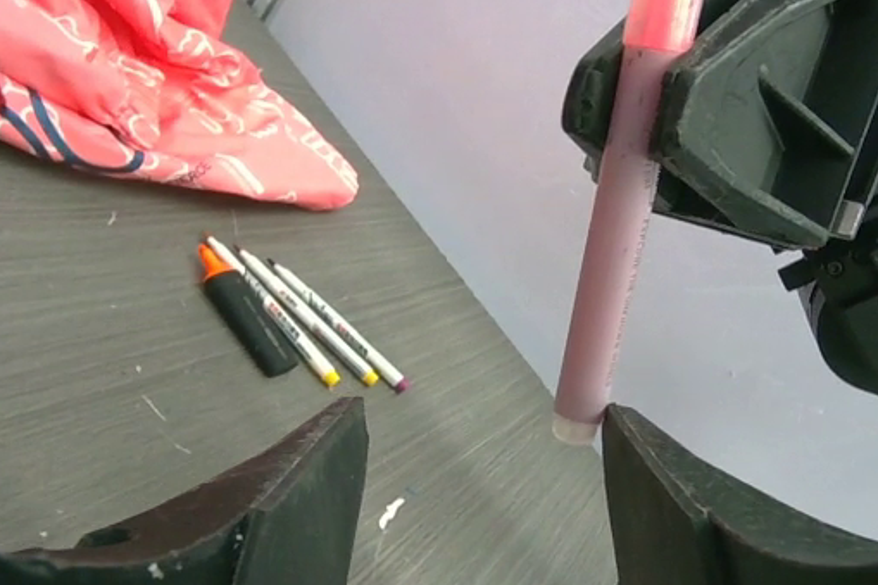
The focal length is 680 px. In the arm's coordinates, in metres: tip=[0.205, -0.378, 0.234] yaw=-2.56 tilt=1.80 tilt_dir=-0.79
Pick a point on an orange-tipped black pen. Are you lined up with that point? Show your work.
Orange-tipped black pen: at (225, 287)
Spot straight below the gripper: (482, 418)
Offset right in the picture ≈ -0.052 m
Offset up in the picture ≈ 0.253 m
Picture right, in the arm's axes = (cos(yaw), sin(yaw)) = (cos(-2.56), sin(-2.56)) = (-0.836, -0.549)
Picture up, in the arm's axes = (-sin(yaw), cos(yaw)) = (0.549, -0.836)
Move = offset right × picture right + offset up × picture up = -0.052 × (-0.836, -0.549) + 0.253 × (0.549, -0.836) = (0.182, -0.183) m
Target = tip + move = (0.205, -0.378) + (0.182, -0.183) = (0.387, -0.561) m
Length of the move = √(0.182² + (-0.183)²) = 0.258 m
Lined up (within 0.02 m)? 0.258 ≥ 0.02, so no
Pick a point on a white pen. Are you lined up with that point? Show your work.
White pen: at (328, 313)
Spot straight below the gripper: (482, 418)
Offset right in the picture ≈ 0.015 m, after correcting for the viewing angle (in raw pixels, the point is left of the landing spot)
Offset up in the picture ≈ 0.300 m
Picture right, in the arm's axes = (cos(yaw), sin(yaw)) = (cos(-2.56), sin(-2.56)) = (-0.836, -0.549)
Picture up, in the arm's axes = (-sin(yaw), cos(yaw)) = (0.549, -0.836)
Move = offset right × picture right + offset up × picture up = 0.015 × (-0.836, -0.549) + 0.300 × (0.549, -0.836) = (0.152, -0.259) m
Target = tip + move = (0.205, -0.378) + (0.152, -0.259) = (0.357, -0.637) m
Length of the move = √(0.152² + (-0.259)²) = 0.300 m
Lined up (within 0.02 m)? 0.300 ≥ 0.02, so no
